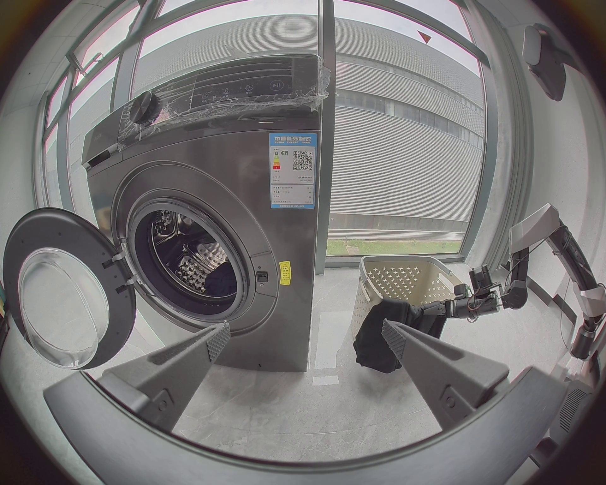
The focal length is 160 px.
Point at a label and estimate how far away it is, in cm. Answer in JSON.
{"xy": [291, 150], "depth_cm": 20.9}
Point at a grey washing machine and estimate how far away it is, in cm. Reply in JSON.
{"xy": [203, 170], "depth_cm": 21.9}
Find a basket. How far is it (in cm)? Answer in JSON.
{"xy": [419, 280], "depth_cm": 64.3}
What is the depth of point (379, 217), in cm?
109.1
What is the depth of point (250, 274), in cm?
31.3
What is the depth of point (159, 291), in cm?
35.2
